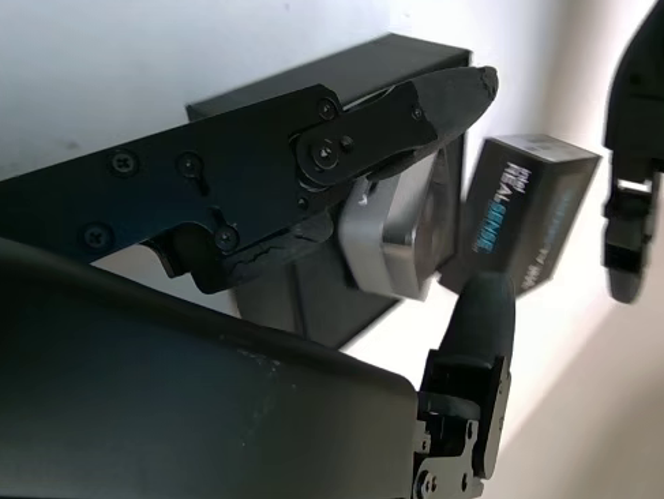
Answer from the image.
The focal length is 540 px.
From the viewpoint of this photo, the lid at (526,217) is 27.4 centimeters away.
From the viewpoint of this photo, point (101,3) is 12.6 centimeters away.
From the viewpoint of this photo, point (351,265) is 17.3 centimeters away.
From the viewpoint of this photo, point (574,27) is 29.3 centimeters away.
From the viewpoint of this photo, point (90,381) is 5.5 centimeters away.
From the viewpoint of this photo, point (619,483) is 76.9 centimeters away.
